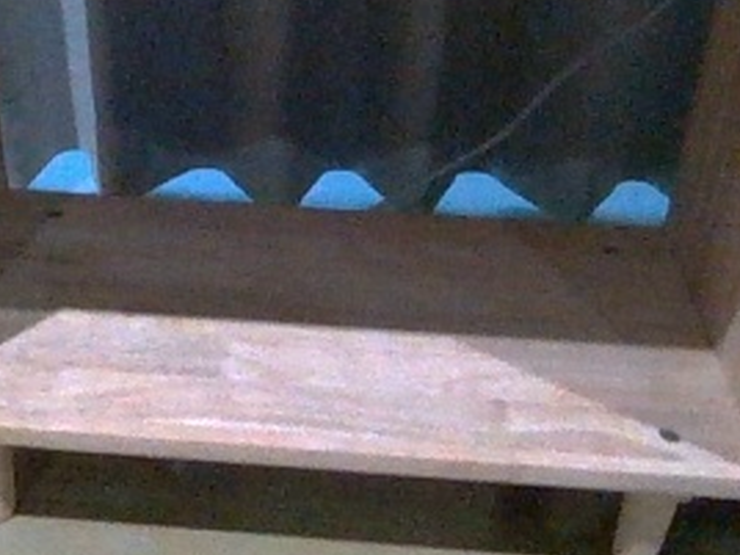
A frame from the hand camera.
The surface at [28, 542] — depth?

778 mm

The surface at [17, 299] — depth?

775 mm

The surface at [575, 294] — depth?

828 mm

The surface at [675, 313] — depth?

813 mm

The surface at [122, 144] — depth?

956 mm

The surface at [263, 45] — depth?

896 mm

